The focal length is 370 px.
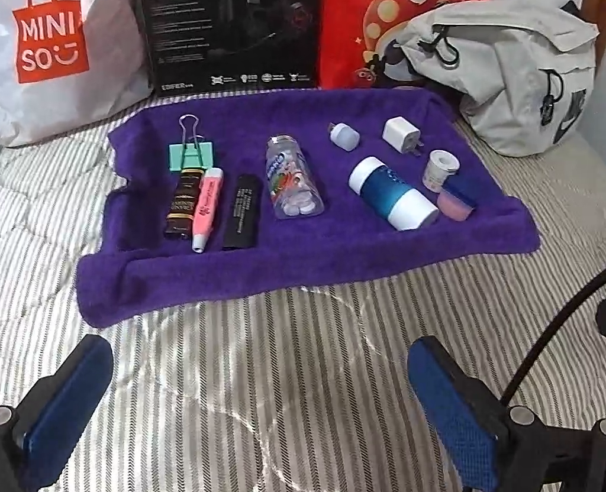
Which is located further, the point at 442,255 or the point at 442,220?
the point at 442,220

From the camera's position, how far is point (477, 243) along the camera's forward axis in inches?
11.18

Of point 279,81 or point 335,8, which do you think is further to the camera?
point 279,81

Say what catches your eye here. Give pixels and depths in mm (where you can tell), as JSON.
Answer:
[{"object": "clear pill bottle", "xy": [292, 177]}, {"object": "small pale cap", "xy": [344, 133], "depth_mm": 350}, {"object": "blue-white cylinder", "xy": [391, 193], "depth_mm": 287}, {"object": "purple towel", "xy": [206, 274], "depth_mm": 238}]

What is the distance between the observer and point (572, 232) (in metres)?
0.33

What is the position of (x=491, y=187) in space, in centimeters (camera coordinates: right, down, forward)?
(18.0, -5.3, 30.8)

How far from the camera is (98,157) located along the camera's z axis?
1.145 feet

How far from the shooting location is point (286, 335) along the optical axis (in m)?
0.25

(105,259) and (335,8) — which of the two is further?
(335,8)

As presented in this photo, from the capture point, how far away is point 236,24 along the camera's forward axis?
36.2 centimetres

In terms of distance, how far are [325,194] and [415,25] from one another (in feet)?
0.76

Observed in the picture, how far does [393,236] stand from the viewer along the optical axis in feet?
0.84

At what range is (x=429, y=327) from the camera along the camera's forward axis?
10.07 inches

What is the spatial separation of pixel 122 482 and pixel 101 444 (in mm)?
30

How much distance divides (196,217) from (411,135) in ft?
0.76

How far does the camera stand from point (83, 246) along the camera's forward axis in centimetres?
27.6

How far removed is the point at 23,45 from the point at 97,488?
41.3cm

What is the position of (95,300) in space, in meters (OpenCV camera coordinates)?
(-0.140, 0.038, 0.216)
